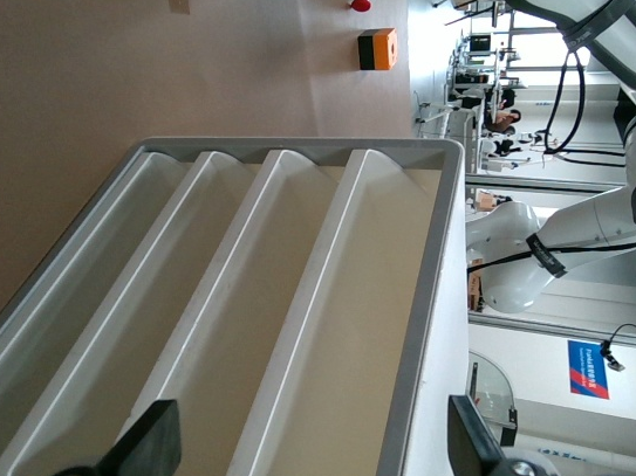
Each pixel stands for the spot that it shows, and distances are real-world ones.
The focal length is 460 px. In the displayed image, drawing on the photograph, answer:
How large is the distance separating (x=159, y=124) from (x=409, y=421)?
1.187 feet

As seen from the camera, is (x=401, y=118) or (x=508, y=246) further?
(x=401, y=118)

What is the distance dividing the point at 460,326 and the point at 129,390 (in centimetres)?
24.7

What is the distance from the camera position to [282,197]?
34.8 centimetres

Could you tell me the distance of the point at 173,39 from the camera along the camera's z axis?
44.8 centimetres

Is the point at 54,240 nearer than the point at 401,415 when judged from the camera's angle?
No

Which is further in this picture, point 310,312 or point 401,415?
point 310,312

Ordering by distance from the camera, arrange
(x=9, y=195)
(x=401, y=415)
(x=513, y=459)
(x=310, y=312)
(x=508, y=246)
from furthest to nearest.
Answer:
1. (x=508, y=246)
2. (x=9, y=195)
3. (x=310, y=312)
4. (x=401, y=415)
5. (x=513, y=459)

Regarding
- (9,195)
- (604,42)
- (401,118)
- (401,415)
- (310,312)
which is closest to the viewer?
(401,415)

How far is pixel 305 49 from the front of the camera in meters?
0.718

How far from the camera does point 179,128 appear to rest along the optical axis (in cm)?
46.9

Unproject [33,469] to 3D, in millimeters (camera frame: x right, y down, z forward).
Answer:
(-153, 125, 253)

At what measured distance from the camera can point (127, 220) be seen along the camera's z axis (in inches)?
14.81

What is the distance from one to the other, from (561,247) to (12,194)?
808 millimetres

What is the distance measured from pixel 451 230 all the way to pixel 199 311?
159 millimetres

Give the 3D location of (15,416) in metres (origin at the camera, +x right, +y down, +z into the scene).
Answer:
(-0.185, 0.110, 0.287)

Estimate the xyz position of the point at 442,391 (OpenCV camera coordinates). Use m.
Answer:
(0.077, 0.095, 0.277)

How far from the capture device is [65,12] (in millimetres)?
342

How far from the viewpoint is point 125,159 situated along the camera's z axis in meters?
0.402

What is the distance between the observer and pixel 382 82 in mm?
1150

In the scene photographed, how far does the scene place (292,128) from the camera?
704mm

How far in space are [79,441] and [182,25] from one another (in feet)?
1.246

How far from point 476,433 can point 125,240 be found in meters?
0.317
